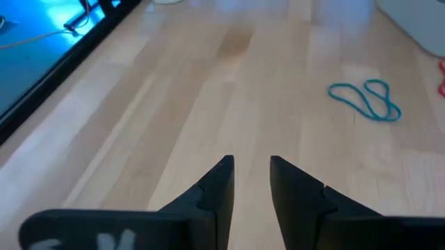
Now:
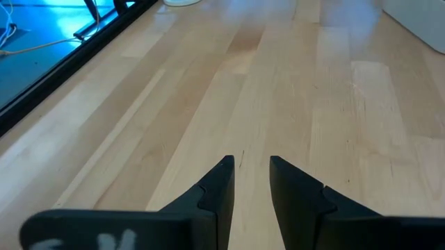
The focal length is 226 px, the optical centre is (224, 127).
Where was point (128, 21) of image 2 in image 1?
[115, 22]
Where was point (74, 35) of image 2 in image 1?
[65, 26]
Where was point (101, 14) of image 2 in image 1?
[91, 3]
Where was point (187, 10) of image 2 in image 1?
[176, 9]
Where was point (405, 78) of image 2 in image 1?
[395, 84]
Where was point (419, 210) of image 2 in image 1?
hidden
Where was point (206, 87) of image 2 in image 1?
[195, 97]
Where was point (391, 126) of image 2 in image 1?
[379, 137]
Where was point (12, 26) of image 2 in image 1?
[0, 18]
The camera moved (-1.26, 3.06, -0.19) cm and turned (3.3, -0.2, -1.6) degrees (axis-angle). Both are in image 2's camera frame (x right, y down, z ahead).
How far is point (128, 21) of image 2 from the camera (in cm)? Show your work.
In image 1: (115, 22)
Lens distortion: small
With the camera's turn undone = (115, 22) rotated by (-3.3, 0.2, 1.6) degrees = (121, 35)
Shift in y = 35 - 21 = 14 px
Pixels from centre = 35 - 127 = -92 px
Depth = (focal length * move down - pixels from centre * move ahead) / shift = (226 * 3.06 - (-92) * (-0.19)) / 14 = (691.56 - 17.48) / 14 = 674.08 / 14 = 48.1 cm
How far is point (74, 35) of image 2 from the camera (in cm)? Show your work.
In image 1: (65, 26)
Lens distortion: small
With the camera's turn undone = (65, 26) rotated by (-3.3, 0.2, 1.6) degrees = (73, 37)
Shift in y = 37 - 35 = 2 px, too small to triangulate
Depth ≈ 253.4 cm
